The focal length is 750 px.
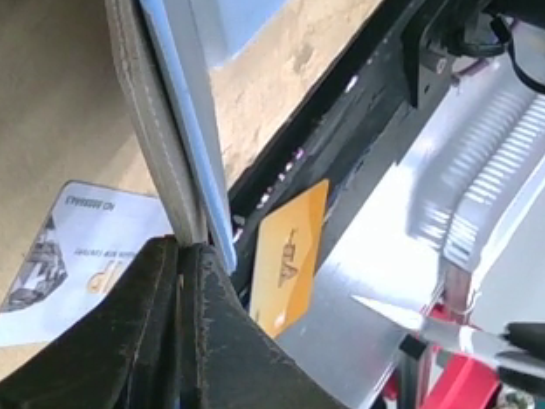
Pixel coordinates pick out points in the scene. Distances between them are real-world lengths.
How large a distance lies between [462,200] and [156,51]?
0.59 metres

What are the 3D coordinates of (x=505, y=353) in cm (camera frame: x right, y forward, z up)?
(4.8, 16.3, -3.0)

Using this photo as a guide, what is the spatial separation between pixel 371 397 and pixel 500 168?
0.922 feet

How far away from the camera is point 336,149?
369 mm

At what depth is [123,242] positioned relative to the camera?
0.25 meters

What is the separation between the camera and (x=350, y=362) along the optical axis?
2.098 ft

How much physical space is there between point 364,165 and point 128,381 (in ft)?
1.11

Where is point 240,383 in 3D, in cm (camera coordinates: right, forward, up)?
(-0.4, 8.0, -1.8)

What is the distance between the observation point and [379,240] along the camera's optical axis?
21.13 inches

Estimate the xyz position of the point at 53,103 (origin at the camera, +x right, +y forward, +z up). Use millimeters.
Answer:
(-56, 187, 26)

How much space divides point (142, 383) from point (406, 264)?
597 mm

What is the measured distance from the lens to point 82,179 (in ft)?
0.70

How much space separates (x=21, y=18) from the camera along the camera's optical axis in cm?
16.3

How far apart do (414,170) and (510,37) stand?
125mm

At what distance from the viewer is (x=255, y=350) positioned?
0.296 feet

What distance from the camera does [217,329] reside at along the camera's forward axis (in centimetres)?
9.6

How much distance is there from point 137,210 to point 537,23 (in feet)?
0.90

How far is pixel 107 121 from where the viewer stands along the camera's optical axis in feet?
0.69
